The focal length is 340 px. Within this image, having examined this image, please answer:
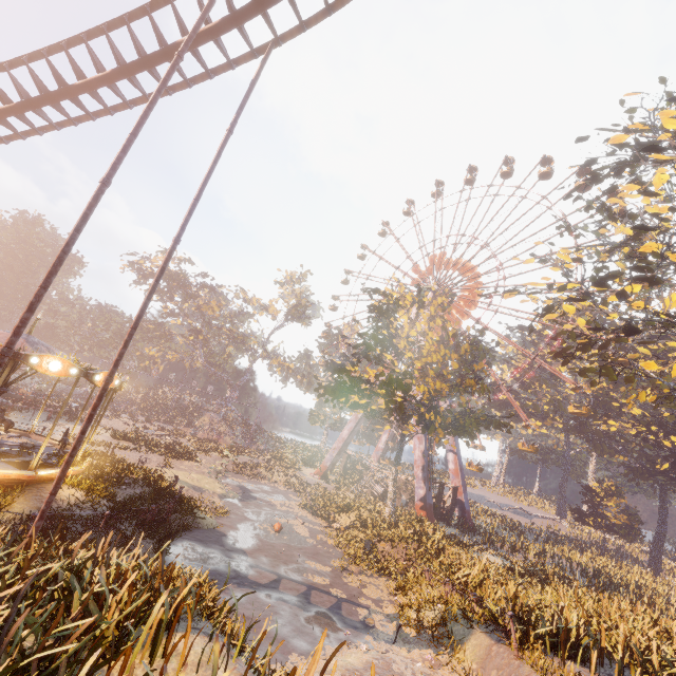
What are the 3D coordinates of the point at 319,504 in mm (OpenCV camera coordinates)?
(-1395, 12558, 25516)

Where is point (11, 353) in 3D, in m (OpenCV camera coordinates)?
(-6.18, 0.29, 6.39)

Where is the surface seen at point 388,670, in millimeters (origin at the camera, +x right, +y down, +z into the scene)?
(1381, 9145, 9305)

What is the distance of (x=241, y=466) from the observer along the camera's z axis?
112 ft

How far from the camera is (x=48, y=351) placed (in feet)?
42.9

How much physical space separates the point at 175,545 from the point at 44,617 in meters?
9.81

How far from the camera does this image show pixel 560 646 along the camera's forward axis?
912cm

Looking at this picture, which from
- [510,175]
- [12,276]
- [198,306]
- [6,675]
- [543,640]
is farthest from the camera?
[12,276]

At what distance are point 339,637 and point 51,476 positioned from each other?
1112cm

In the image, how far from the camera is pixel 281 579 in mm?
13344

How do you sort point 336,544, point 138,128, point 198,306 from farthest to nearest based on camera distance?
1. point 198,306
2. point 336,544
3. point 138,128

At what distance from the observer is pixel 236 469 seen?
3172cm

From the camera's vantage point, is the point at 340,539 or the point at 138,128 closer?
the point at 138,128

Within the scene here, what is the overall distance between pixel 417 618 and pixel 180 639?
427 inches

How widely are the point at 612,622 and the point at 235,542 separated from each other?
15.1 m

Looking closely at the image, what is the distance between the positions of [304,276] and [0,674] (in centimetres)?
7086

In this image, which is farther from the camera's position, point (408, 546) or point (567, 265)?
point (408, 546)

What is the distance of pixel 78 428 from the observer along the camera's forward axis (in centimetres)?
2770

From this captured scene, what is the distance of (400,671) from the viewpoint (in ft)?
30.8

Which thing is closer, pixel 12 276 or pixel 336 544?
pixel 336 544

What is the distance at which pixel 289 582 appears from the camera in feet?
43.6

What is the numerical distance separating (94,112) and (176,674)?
711 inches

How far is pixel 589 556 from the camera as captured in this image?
37750 millimetres
